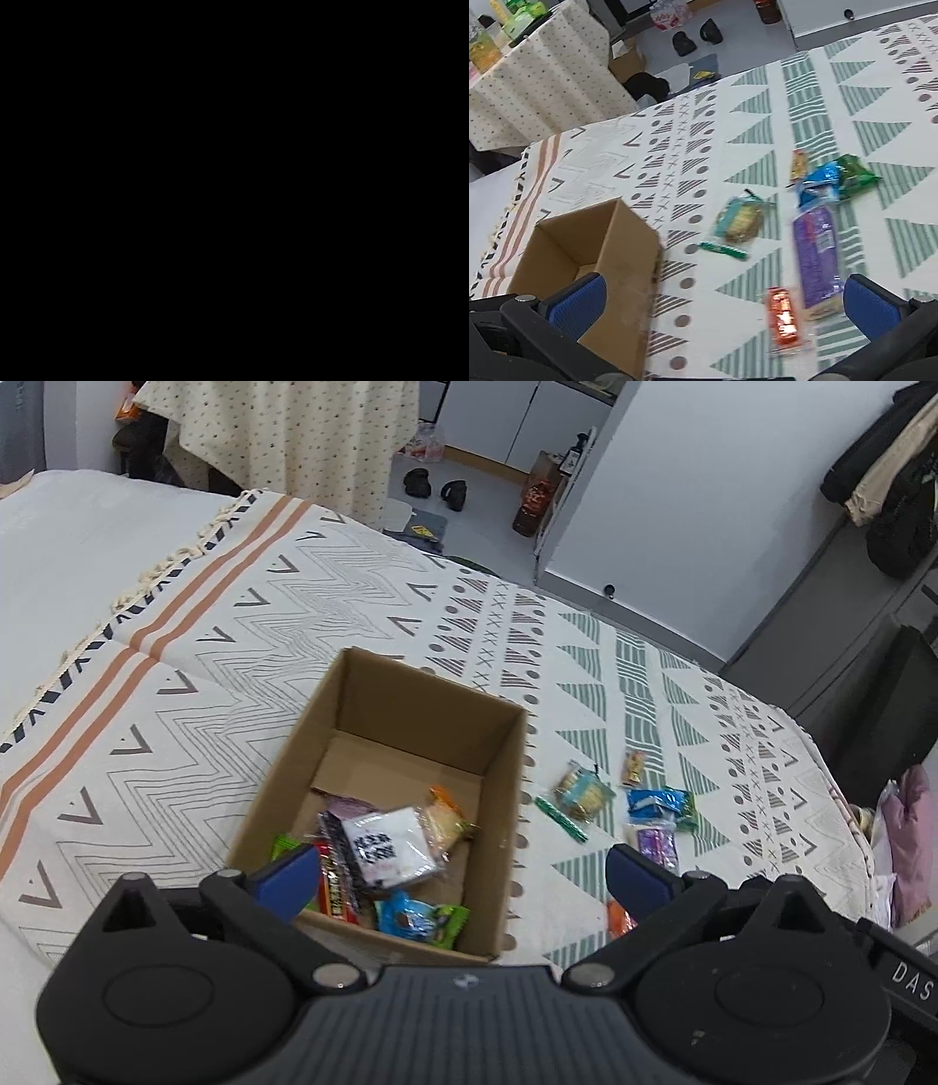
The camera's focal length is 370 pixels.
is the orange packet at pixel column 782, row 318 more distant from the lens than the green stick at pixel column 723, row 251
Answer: no
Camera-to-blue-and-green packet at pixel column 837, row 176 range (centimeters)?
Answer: 37.5 cm
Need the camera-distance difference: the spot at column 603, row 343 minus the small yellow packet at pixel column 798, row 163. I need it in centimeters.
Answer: -13.6 cm
